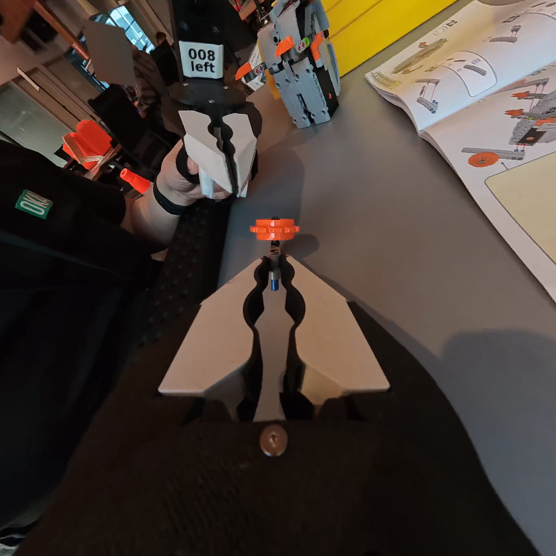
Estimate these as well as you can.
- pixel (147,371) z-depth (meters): 0.069
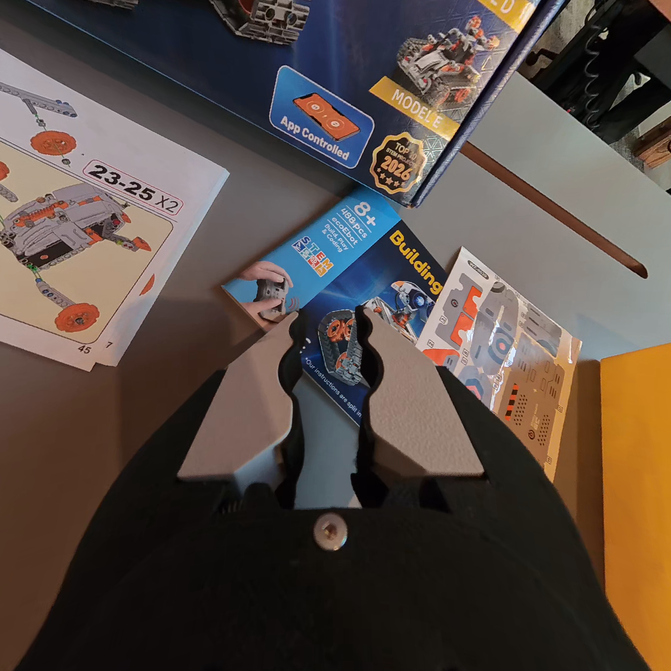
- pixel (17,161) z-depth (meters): 0.130
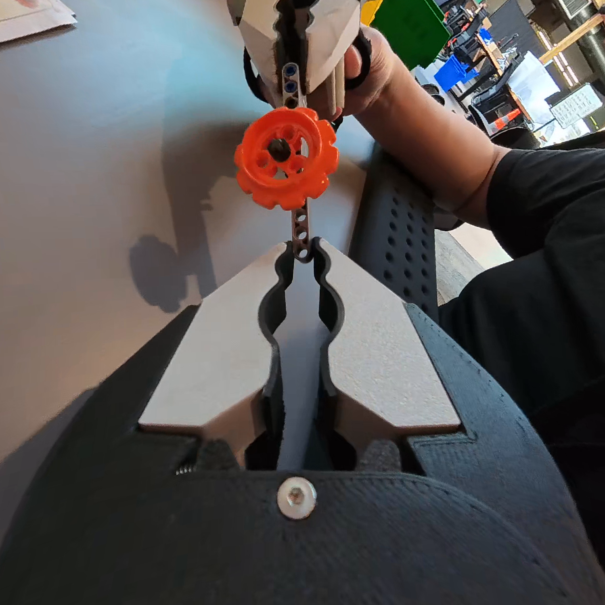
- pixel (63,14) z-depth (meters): 0.170
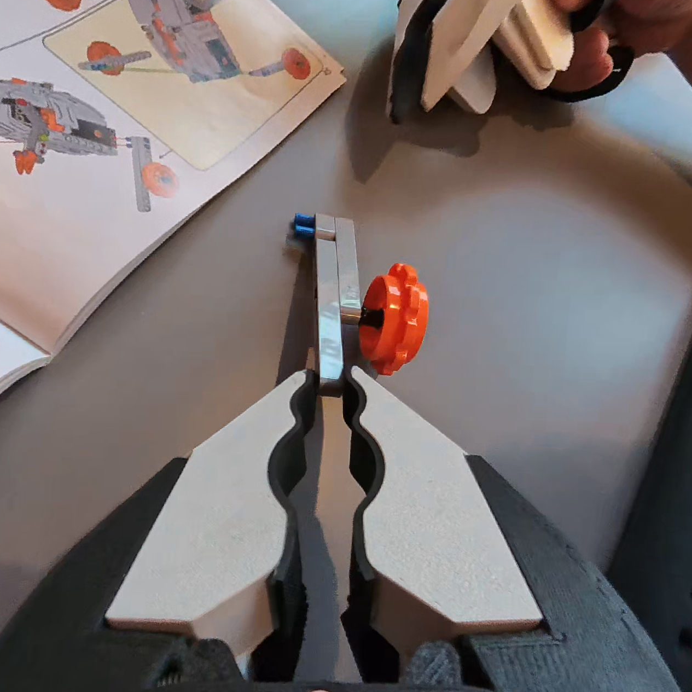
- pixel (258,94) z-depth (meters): 0.205
